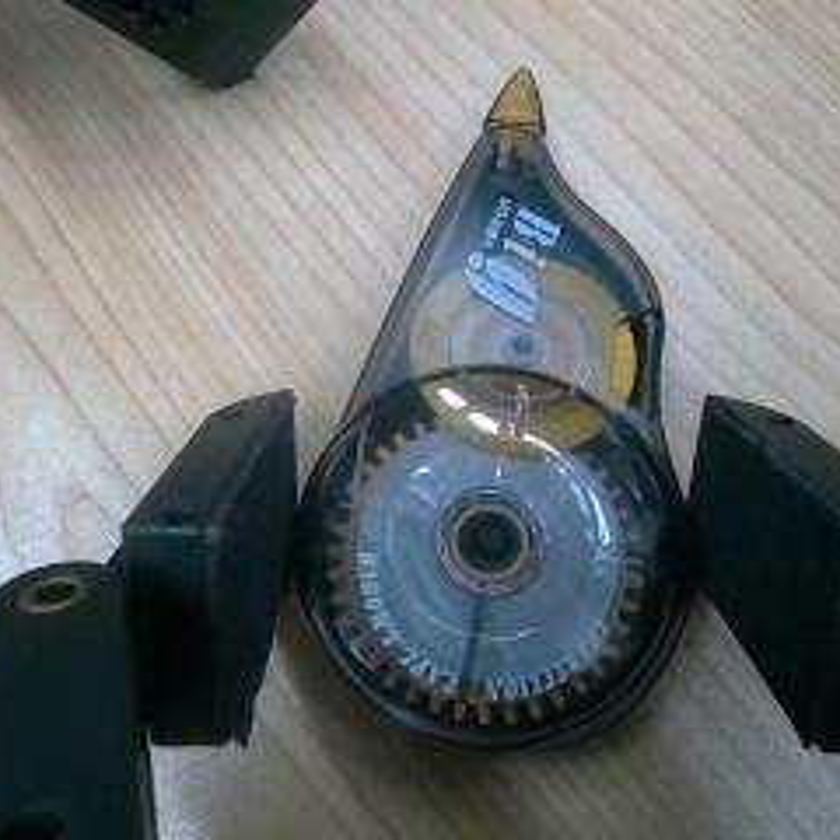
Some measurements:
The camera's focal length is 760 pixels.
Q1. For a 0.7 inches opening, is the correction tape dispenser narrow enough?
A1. nope

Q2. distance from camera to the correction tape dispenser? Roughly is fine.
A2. 3 inches

